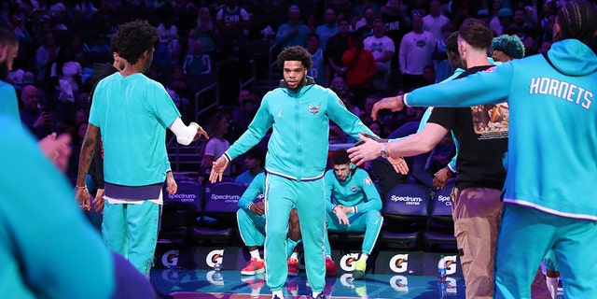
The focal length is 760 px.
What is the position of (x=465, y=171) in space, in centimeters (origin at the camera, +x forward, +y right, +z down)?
(497, 108, 14)

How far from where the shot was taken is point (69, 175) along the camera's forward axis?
11.3m

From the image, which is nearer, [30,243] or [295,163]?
[30,243]

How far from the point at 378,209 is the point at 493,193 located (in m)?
4.69

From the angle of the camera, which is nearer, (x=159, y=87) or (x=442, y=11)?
(x=159, y=87)

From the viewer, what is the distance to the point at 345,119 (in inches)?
294

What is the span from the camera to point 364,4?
14.8m

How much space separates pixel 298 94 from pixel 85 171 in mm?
2373

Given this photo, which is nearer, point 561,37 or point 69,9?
point 561,37

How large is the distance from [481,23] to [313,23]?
9.69 meters

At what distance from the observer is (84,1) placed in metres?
18.0

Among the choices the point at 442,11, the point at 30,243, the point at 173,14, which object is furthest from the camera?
the point at 173,14

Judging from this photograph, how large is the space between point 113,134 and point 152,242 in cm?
91

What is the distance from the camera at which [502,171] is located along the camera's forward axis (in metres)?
4.82

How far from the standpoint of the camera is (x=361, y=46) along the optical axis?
12812mm

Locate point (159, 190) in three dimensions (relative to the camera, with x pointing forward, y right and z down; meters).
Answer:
(6.01, -1.10, 0.32)

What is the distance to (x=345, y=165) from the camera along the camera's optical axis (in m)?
9.59

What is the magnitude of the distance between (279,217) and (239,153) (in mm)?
769

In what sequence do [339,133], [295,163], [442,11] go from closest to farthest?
1. [295,163]
2. [339,133]
3. [442,11]

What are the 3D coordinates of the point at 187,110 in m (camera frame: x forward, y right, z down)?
(13.55, -1.98, -0.69)

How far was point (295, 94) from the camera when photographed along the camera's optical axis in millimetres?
7586

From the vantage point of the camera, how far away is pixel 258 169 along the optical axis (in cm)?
1050

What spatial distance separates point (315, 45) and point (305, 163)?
238 inches
